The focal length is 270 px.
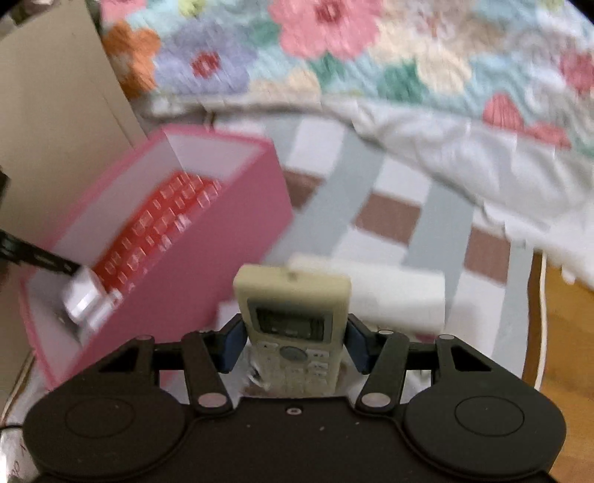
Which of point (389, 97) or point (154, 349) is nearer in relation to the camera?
point (154, 349)

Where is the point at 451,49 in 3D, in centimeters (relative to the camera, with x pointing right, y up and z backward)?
(16.1, 21.3, -18.5)

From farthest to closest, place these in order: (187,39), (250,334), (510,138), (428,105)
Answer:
(187,39) → (428,105) → (510,138) → (250,334)

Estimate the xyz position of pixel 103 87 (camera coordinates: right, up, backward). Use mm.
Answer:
(-280, 252, -278)

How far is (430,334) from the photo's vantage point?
0.21m

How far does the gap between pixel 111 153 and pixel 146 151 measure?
0.294ft

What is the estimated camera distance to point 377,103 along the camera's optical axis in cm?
28.3

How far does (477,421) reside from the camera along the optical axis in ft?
0.14

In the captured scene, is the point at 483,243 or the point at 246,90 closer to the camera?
the point at 483,243

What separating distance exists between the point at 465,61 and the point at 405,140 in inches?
4.90

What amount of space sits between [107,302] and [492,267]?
425 millimetres

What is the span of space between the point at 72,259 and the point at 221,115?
1.088ft

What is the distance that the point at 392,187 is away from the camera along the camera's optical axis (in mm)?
317

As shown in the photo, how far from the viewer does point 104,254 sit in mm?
319

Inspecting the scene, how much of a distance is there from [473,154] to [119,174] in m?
0.43

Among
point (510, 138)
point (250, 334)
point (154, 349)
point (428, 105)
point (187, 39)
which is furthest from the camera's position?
point (187, 39)

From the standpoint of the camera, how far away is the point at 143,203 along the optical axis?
35.1cm

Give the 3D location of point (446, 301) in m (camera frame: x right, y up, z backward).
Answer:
(0.144, -0.040, -0.229)

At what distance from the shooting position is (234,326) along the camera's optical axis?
113mm

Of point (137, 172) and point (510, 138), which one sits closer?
point (510, 138)

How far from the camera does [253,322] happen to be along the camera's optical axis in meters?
0.12

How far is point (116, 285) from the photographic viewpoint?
0.29 m

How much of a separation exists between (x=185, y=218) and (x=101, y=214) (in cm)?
12.3
